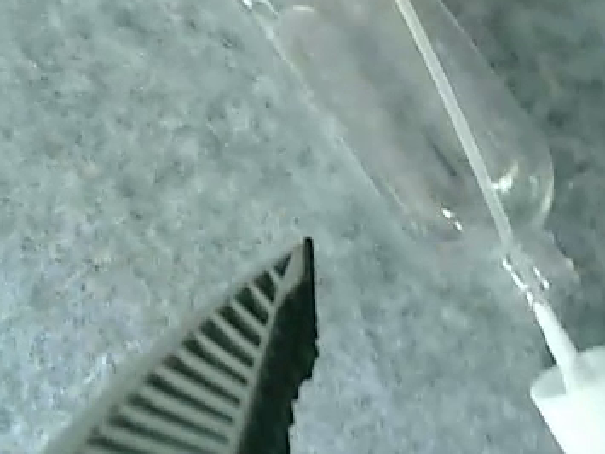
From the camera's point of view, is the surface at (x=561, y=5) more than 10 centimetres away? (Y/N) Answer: Y
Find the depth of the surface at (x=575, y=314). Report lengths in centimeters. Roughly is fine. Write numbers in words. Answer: nineteen centimetres
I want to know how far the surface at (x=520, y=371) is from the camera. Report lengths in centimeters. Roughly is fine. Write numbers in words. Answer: nineteen centimetres
